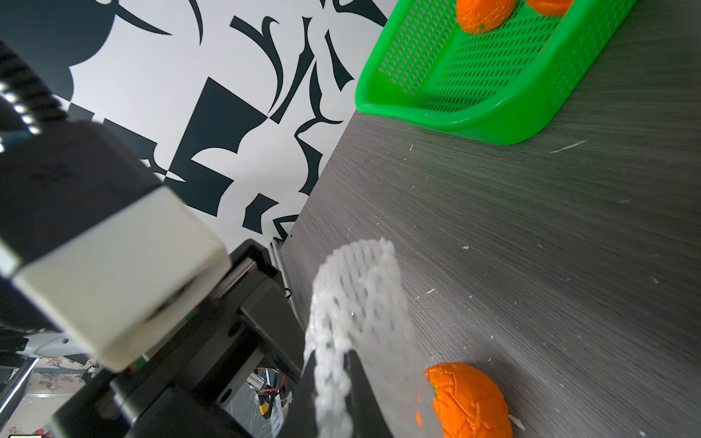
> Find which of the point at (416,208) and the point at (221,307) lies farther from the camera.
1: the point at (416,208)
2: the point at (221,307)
1: the point at (416,208)
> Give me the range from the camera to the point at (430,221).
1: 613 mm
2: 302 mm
2: 302 mm
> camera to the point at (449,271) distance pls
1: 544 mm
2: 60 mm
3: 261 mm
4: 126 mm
3: 261 mm
